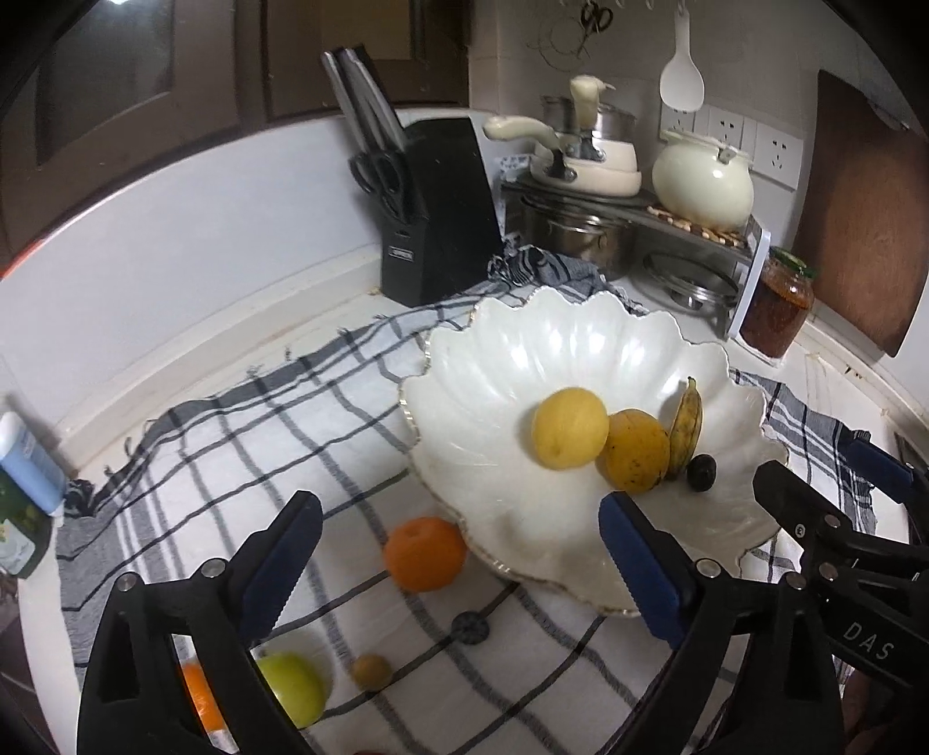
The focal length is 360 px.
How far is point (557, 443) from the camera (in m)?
0.226
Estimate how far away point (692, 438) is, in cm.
23.4
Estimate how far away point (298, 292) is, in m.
0.400
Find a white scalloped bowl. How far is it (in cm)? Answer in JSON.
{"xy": [527, 517], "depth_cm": 22.6}
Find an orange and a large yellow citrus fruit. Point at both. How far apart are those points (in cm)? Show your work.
Orange: at (424, 554), depth ≈ 18.1 cm
Large yellow citrus fruit: at (569, 423), depth ≈ 22.2 cm
Difference across the image ≈ 11.3 cm
Depth difference = 22.2 - 18.1 = 4.1 cm
Total distance = sqrt(difference across the image^2 + depth difference^2) = sqrt(11.3^2 + 4.1^2) = 12.0 cm
